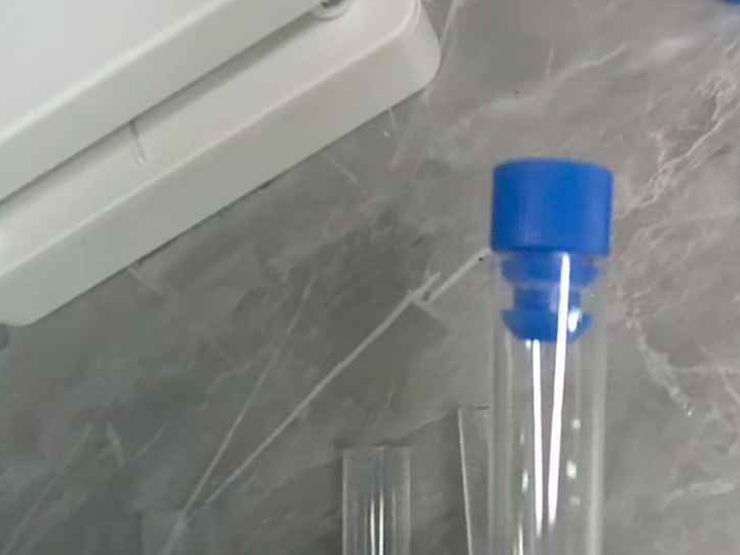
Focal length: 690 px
Query: what depth is the point at (6, 141) at
Use inches. No need to be exact. Write numbers in words.
Result: seven inches
Query: Tell me the distance between the camera and the point at (392, 325). Use inches. No need to be exact. Write numbers in words.
Result: seven inches
Query: What's the camera's distance to the point at (43, 372)? Use inches. No need to be exact. Write numbers in words.
Result: nine inches
Query: Report the depth value at the point at (54, 214). Use inches. No need to be exact. Write numbers in words.
Result: eight inches
Query: At what distance from the camera does the point at (457, 191) appear? Use inches. No need to be exact. Write numbers in words.
Result: seven inches
Query: Is the point at (352, 491) at less than 4 inches from the camera? Yes or no?
Result: no
